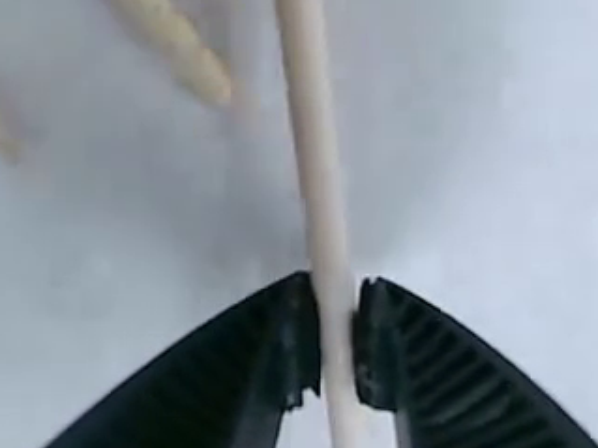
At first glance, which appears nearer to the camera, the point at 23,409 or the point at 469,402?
the point at 469,402

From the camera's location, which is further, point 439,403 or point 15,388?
point 15,388

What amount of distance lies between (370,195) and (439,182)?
0.011 m

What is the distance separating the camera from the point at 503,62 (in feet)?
0.398

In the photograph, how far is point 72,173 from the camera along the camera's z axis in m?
0.130

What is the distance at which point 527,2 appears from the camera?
118 mm

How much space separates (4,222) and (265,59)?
46 mm

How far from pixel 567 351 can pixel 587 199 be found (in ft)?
0.093

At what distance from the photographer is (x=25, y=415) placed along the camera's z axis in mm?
145

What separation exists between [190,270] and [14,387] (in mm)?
34

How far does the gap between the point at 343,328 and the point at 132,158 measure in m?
0.042

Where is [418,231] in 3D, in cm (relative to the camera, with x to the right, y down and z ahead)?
(1.9, 0.1, 13.2)

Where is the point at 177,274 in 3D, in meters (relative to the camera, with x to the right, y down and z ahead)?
(-0.020, 0.008, 0.139)

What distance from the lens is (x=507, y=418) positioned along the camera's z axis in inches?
3.84

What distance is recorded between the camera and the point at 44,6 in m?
0.120

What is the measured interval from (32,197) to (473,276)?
0.227 ft

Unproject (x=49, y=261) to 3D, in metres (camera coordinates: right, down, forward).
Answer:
(-0.038, 0.006, 0.135)

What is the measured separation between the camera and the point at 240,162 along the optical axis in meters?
0.132

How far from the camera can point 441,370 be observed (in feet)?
0.352

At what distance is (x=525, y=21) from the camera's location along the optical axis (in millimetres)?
119
